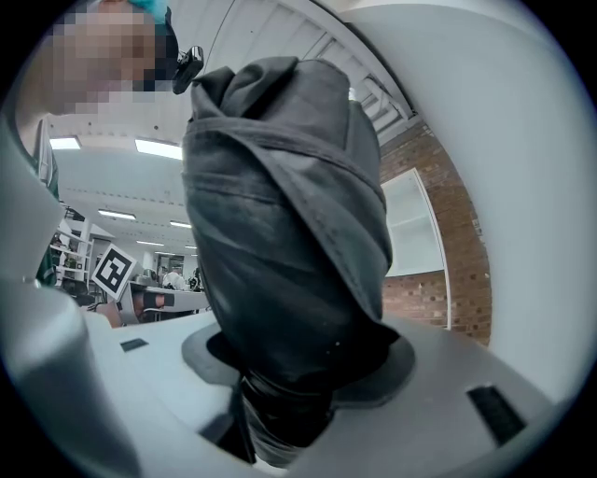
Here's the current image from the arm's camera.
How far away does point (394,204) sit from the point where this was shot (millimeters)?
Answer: 1028
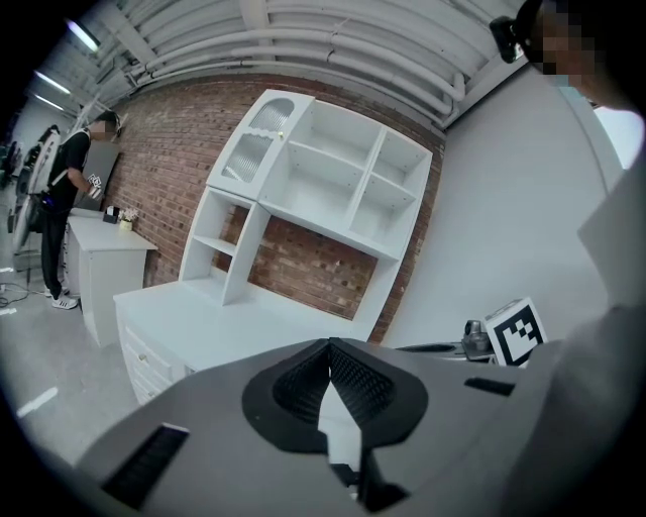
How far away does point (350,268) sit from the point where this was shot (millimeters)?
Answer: 958
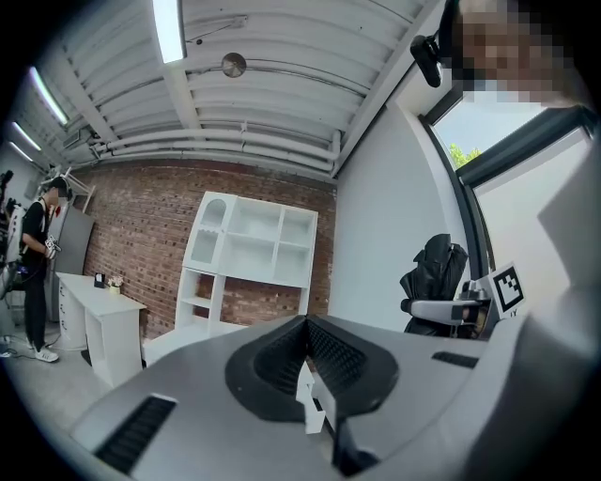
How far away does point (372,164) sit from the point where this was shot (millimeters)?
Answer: 1016
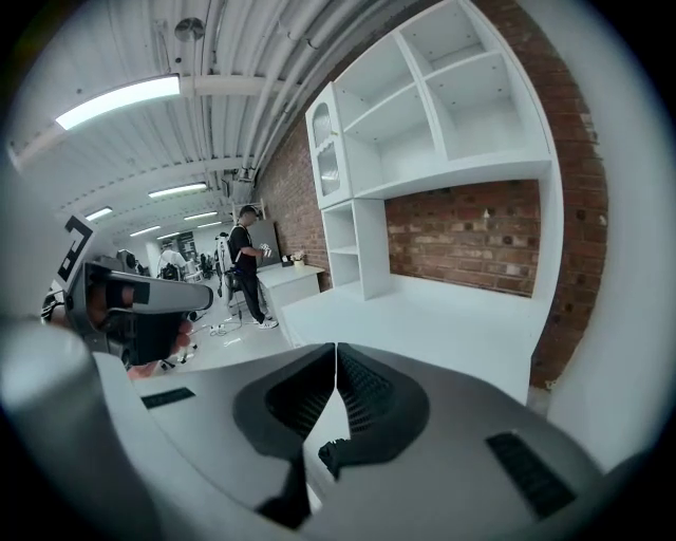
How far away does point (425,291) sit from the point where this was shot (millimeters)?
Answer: 741
